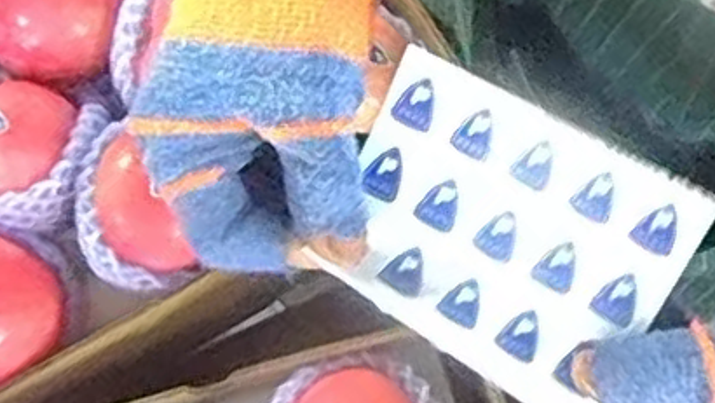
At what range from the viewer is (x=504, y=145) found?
0.290 meters

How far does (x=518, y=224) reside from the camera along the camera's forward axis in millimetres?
294

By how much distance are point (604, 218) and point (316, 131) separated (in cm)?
8.8

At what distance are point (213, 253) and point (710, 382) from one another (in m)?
0.146

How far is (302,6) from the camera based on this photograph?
11.04 inches

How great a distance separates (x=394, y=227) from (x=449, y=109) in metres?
0.040

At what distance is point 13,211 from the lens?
1.771 ft

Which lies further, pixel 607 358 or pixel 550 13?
pixel 550 13

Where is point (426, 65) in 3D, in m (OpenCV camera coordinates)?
(0.021, -0.040, 0.292)

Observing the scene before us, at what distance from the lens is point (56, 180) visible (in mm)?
544

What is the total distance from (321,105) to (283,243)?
1.69 inches

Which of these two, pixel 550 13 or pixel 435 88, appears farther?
pixel 550 13

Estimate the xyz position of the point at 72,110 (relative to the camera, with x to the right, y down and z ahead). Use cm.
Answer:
(-15.9, -5.1, 56.0)

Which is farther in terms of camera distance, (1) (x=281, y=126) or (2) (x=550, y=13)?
(2) (x=550, y=13)

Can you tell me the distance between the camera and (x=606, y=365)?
27.3cm

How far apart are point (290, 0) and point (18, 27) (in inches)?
13.36

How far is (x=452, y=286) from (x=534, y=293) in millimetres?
25

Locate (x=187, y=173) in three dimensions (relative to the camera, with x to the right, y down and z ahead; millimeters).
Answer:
(-49, -8, 286)

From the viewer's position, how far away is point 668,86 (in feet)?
1.156

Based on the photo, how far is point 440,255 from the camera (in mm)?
299

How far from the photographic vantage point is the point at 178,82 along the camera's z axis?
11.07 inches
